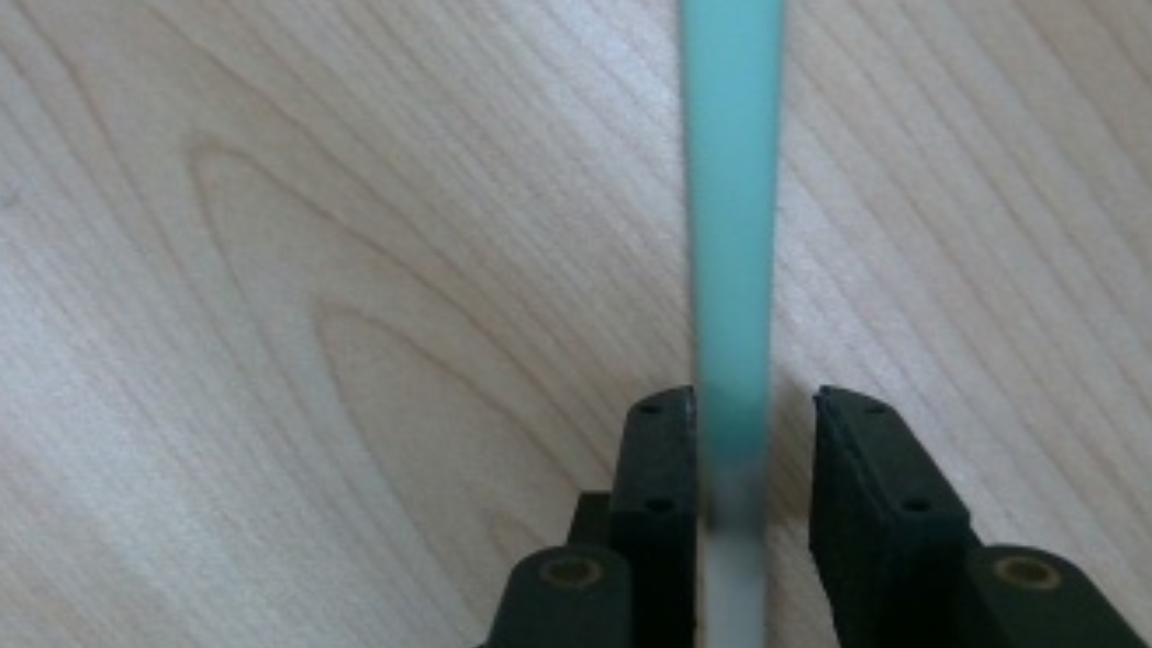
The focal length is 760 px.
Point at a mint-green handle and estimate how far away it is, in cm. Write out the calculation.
Position in the image: (737, 313)
Opposite edges: (691, 225), (772, 225)
Span in pixels = 772 - 691 = 81 px
Actual span ≈ 1.2 cm
Distance = focal length · actual span / span in pixels = 760 · 1.2 / 81 = 11.3 cm
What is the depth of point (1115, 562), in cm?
12.1
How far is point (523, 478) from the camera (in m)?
0.11
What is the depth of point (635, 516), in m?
0.07
